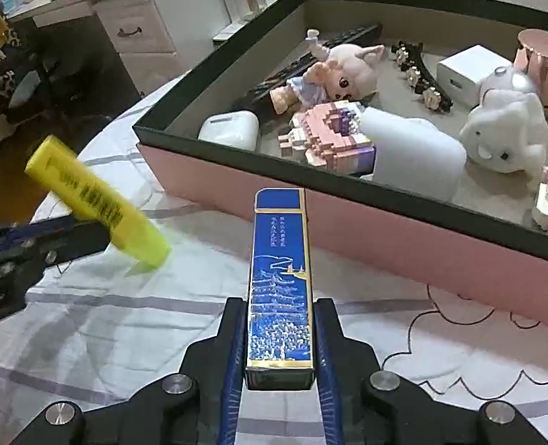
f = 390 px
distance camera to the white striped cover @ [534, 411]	5.0 in
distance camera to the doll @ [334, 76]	9.4 in
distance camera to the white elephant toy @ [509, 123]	6.7 in
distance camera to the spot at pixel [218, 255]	8.7 in
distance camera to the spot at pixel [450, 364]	6.0 in
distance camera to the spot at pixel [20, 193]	62.6 in
